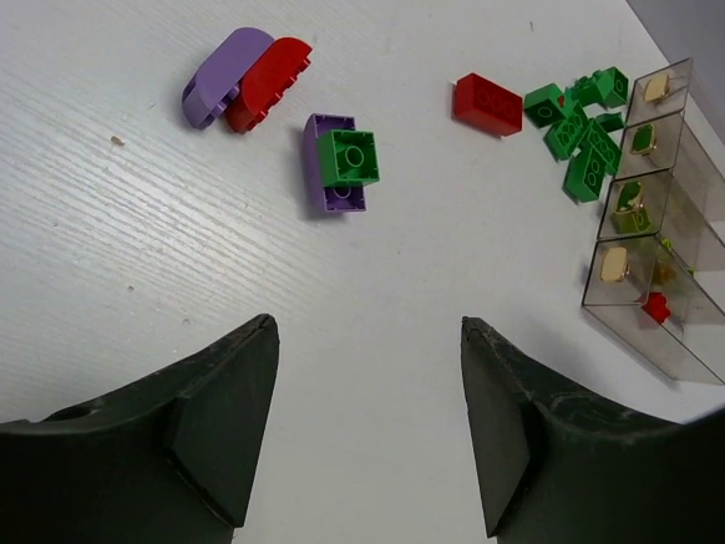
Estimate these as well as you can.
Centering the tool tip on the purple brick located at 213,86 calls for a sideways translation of 8.9 cm left.
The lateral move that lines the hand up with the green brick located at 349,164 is 1.8 cm left.
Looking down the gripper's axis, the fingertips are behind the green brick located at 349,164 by 15.9 cm.
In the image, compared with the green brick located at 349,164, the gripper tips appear lower.
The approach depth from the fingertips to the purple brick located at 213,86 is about 16.3 cm.
